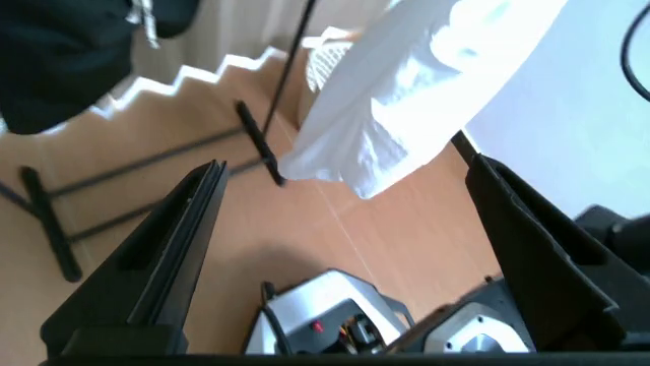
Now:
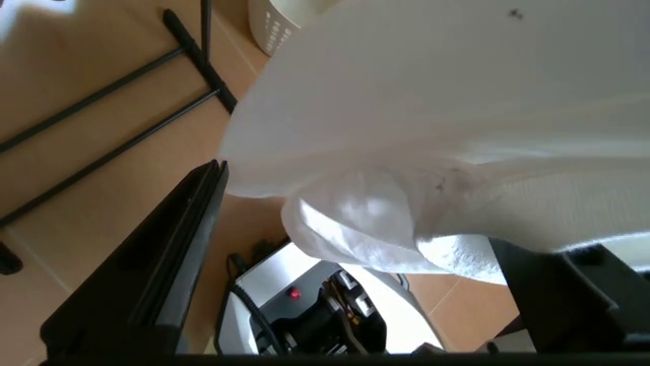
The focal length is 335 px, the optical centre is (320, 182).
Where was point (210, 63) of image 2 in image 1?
[266, 141]
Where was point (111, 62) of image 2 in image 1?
[193, 131]
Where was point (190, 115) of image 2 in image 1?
[243, 175]
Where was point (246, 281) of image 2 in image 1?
[276, 305]
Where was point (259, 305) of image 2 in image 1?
[285, 331]
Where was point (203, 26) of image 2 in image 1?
[273, 106]
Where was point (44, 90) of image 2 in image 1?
[141, 144]
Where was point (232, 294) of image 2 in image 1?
[262, 313]
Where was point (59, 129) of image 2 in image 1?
[143, 172]
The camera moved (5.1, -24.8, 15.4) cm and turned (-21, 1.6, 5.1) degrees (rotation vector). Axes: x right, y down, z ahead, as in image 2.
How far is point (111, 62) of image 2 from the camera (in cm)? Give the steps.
In image 1: (193, 131)
Lens distortion: small
Corrected for the turn = (193, 131) rotated by (21, -1.6, -5.1) degrees = (154, 4)
Shift in y = 4 - 62 = -58 px
Pixels from centre = 4 - 182 = -178 px
Depth = (focal length × move down - pixels from centre × move ahead) / shift = (335 × (-24.8) - (-178) × 15.4) / (-58) = (-8308 - (-2741.2)) / (-58) = -5566.8 / (-58) = 96.0 cm
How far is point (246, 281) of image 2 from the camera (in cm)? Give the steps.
In image 1: (276, 305)
Lens distortion: small
Corrected for the turn = (276, 305) rotated by (21, -1.6, -5.1) degrees = (275, 181)
Shift in y = 181 - 281 = -100 px
Pixels from centre = 181 - 182 = -1 px
Depth = (focal length × move down - pixels from centre × move ahead) / shift = (335 × (-24.8) - (-1) × 15.4) / (-100) = (-8308 - (-15.4)) / (-100) = -8292.6 / (-100) = 82.9 cm
